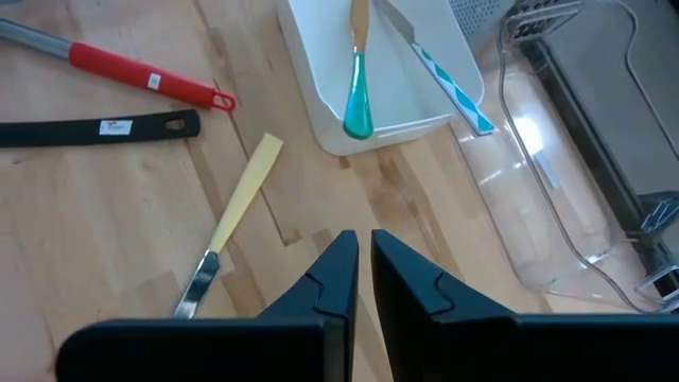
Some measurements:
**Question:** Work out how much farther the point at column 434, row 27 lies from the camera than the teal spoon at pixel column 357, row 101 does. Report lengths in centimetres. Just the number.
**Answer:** 6.0

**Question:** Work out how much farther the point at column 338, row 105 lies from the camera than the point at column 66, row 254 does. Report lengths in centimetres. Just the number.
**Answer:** 8.0

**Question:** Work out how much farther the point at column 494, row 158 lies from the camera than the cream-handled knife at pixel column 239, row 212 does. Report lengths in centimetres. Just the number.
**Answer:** 8.6

